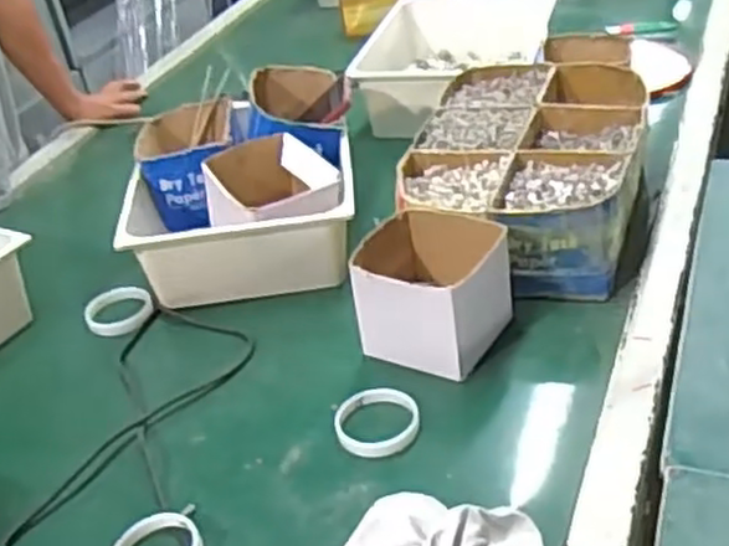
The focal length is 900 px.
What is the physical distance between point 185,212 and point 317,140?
0.203m

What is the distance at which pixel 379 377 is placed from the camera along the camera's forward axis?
0.969 meters

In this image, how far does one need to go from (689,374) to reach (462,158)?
38.8cm

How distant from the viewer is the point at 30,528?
0.859 meters

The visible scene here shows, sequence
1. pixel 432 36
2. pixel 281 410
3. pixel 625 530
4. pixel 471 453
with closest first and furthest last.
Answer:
pixel 625 530, pixel 471 453, pixel 281 410, pixel 432 36

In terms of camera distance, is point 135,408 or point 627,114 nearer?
point 135,408

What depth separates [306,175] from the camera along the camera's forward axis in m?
1.161

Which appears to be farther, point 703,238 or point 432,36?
point 432,36

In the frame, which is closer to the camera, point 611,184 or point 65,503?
point 65,503

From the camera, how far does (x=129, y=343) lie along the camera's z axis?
1088mm

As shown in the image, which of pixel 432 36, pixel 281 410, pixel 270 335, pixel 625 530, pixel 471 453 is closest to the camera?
pixel 625 530

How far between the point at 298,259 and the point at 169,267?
0.520 feet

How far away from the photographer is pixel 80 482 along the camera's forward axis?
897 millimetres

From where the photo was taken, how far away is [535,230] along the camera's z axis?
3.251ft

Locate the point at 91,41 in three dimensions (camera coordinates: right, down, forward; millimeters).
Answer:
(-713, -604, 2395)

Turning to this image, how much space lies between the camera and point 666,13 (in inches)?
75.08

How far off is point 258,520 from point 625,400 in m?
0.370

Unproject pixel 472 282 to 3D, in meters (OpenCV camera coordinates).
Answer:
(0.110, 0.010, 0.921)

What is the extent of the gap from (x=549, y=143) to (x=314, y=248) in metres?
0.340

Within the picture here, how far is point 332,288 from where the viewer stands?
1109mm

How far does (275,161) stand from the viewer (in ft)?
3.888

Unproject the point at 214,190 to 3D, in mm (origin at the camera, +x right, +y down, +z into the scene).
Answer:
(-191, -105, 1159)

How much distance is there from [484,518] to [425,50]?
111.8 cm
